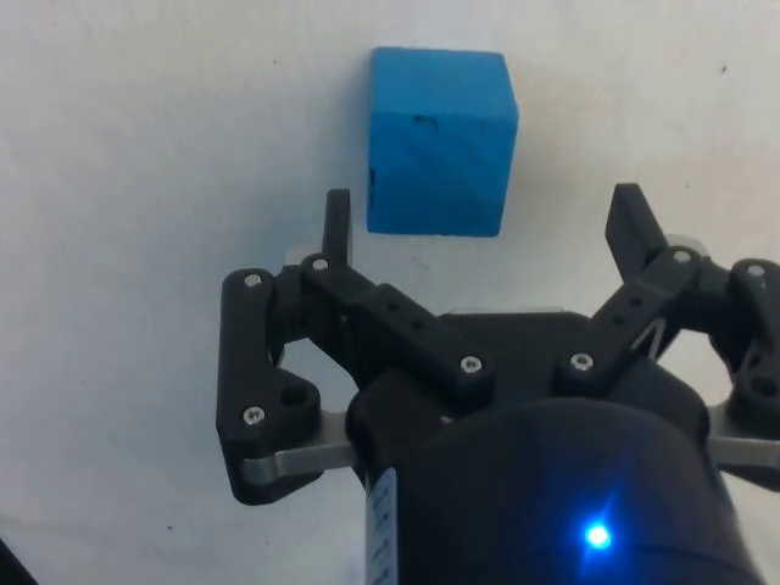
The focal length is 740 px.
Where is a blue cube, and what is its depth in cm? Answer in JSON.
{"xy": [438, 140], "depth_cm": 24.8}
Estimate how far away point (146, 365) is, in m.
0.396
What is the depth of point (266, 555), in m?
0.521
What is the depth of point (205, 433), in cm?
43.3
